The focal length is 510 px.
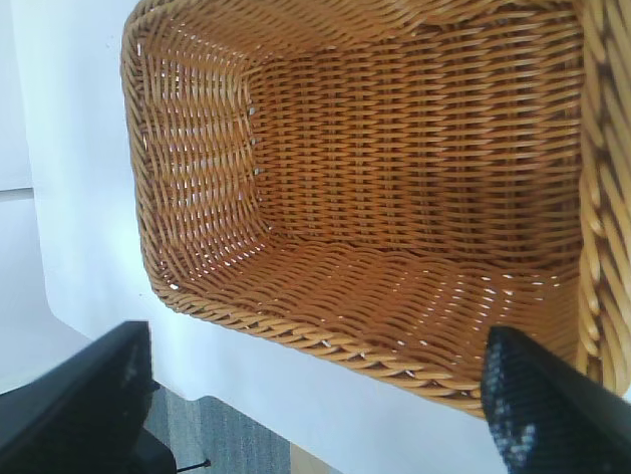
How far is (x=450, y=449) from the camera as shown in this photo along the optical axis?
0.305 m

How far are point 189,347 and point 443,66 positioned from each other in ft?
1.216

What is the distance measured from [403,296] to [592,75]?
14.4 cm

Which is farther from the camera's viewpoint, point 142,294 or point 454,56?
point 142,294

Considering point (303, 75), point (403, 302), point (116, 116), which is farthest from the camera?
point (116, 116)

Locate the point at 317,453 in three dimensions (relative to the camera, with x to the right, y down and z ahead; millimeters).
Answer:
(1, 163, 391)

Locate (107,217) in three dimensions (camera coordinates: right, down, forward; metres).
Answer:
(-0.240, -0.023, 0.596)

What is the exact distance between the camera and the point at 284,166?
353 millimetres

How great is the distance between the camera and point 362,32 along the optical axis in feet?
0.913

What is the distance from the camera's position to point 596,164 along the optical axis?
0.466 ft

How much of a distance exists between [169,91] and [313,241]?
0.137 meters

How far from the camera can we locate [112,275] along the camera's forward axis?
24.23 inches

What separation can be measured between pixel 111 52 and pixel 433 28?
0.378m

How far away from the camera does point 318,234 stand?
34.3 cm

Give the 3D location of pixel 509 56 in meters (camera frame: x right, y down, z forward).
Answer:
(0.090, -0.084, 0.238)

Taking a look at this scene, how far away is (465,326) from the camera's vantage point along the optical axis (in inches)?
8.84

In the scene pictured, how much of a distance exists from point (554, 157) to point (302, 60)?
16.9 centimetres

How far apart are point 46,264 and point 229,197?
54.1 centimetres

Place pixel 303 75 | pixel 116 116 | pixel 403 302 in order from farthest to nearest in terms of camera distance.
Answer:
pixel 116 116 > pixel 303 75 > pixel 403 302

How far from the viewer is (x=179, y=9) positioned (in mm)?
283

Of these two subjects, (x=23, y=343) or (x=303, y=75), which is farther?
(x=23, y=343)

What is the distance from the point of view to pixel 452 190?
271mm

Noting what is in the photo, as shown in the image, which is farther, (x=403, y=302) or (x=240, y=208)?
(x=240, y=208)
